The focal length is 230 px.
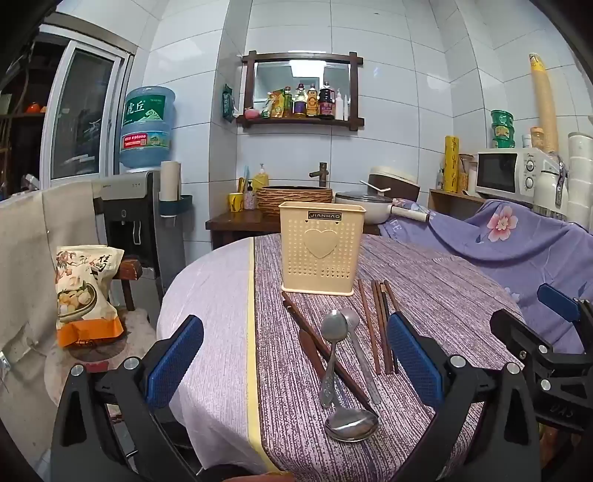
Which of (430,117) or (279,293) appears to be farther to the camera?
(430,117)

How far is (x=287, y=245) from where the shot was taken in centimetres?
38.3

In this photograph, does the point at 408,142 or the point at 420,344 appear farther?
the point at 408,142

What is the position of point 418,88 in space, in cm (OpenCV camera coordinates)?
(83.3, -110.1, 108.9)

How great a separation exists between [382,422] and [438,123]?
5.557 ft

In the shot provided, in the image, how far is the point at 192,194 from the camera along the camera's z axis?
102.1 centimetres

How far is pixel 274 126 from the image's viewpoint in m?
1.26

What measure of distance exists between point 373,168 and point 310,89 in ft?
2.05

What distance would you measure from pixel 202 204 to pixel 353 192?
0.75 m

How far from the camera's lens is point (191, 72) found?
0.81m

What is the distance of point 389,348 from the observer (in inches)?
10.06

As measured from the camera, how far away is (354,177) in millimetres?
1334

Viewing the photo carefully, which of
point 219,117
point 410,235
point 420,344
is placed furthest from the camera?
point 219,117

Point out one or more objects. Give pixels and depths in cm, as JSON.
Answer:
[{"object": "round table", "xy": [206, 296], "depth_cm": 37.5}, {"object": "upright cream holder", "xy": [320, 250], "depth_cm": 37.6}]

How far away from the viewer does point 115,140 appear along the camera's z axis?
0.79 m

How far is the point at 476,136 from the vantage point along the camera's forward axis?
92.7 centimetres

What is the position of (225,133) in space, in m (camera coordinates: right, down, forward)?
(-0.393, -0.652, 1.113)

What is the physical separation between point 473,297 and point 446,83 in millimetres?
1629
